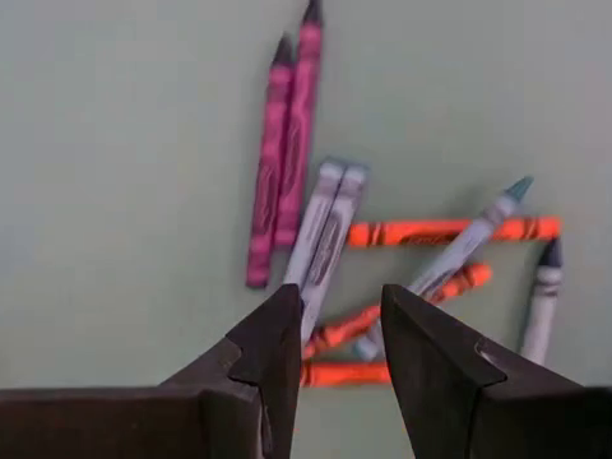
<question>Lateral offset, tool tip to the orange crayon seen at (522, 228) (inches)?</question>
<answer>2.8 inches to the right.</answer>
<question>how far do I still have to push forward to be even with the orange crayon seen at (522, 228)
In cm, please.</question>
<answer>4.9 centimeters.</answer>
